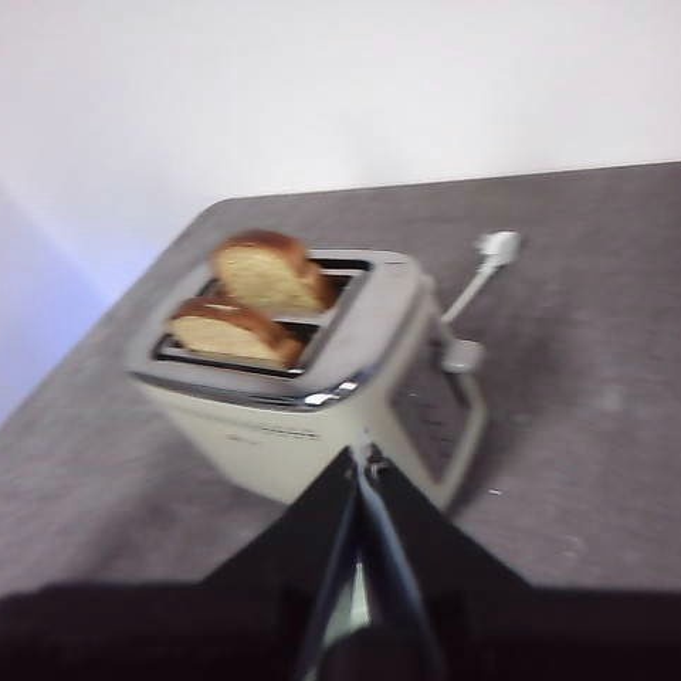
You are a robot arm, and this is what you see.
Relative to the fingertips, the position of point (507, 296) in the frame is higher.
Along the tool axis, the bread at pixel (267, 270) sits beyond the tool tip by 15.0 in.
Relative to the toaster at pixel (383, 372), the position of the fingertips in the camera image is lower.
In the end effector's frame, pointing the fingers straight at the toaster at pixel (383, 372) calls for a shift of 0.6 in to the right and 3.9 in down.
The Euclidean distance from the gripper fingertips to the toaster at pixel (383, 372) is 11.6 in.
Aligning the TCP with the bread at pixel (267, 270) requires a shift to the left.
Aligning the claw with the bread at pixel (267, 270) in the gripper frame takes 2.9 in to the left and 2.3 in down.
